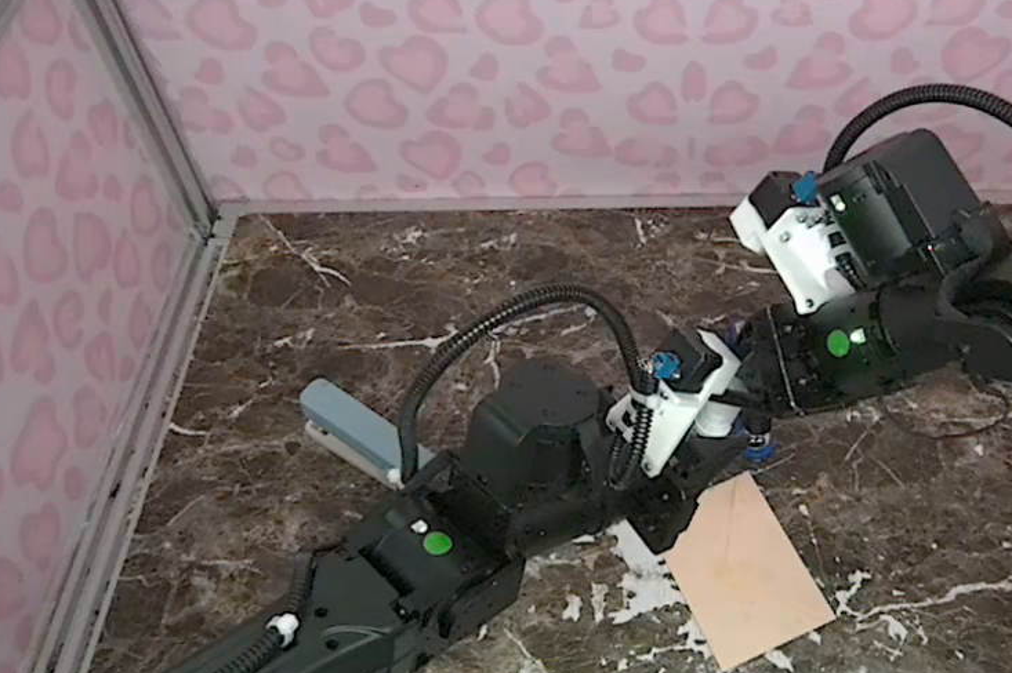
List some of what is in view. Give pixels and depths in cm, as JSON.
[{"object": "beige envelope", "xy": [750, 592], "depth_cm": 93.1}]
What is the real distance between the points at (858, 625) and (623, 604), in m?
0.207
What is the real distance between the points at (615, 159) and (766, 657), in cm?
59.6
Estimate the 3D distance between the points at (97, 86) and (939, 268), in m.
0.929
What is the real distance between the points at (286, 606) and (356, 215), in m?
0.780
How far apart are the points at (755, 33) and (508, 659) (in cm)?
67.0
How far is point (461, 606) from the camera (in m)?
0.548
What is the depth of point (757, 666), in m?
0.878
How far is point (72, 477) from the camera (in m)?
1.027
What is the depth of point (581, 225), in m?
1.213
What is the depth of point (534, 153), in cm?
122.1
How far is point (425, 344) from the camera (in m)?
1.106
